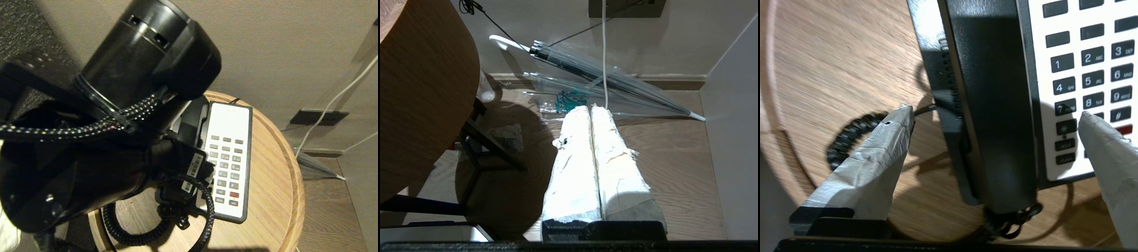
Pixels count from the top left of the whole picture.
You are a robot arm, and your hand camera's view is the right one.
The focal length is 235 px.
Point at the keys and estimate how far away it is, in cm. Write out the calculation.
Position in the image: (1090, 79)
Edges: (1082, 81), (1104, 76)
Apparent size = √((1104 - 1082)² + (81 - 76)²) = 23 px
Real size ≈ 1.6 cm
Distance = focal length · real size / apparent size = 235 · 1.6 / 23 = 16.3 cm
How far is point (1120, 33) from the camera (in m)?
0.16
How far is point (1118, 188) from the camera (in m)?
0.10
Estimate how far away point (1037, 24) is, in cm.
15.3
